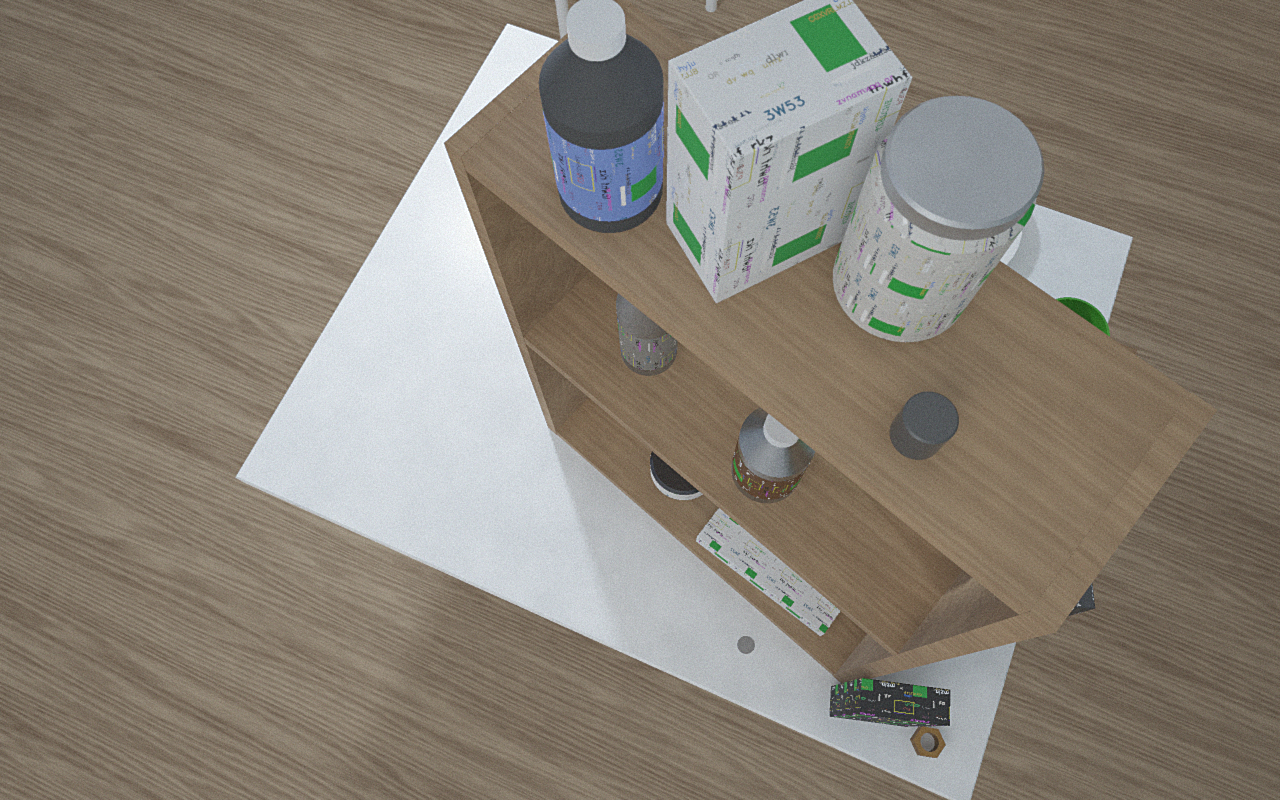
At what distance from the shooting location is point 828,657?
1.084 metres

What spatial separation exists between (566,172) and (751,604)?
2.351ft

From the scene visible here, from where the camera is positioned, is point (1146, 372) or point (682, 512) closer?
point (1146, 372)

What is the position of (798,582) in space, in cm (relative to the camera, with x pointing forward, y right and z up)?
(108.3, 18.8, -21.6)

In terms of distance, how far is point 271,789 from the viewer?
1705 millimetres

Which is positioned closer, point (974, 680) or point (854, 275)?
point (854, 275)

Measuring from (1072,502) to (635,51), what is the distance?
356 millimetres

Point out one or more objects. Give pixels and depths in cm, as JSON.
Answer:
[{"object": "bottle", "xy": [604, 120], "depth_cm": 49.3}, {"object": "box", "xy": [776, 139], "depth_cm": 43.6}]

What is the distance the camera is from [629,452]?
1175mm

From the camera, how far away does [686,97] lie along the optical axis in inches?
17.87

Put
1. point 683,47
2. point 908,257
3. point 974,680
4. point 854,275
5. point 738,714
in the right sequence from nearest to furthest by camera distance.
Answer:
point 908,257 → point 854,275 → point 683,47 → point 974,680 → point 738,714

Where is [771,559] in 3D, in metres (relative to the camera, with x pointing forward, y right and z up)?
(1.093, 0.157, -0.191)

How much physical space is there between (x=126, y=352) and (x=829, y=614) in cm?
169.2

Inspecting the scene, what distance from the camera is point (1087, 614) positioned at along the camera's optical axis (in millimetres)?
1784

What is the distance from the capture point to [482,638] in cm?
179.1

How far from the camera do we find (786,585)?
3.550ft

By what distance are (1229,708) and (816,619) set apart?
1.161 meters

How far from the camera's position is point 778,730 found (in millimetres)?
1723
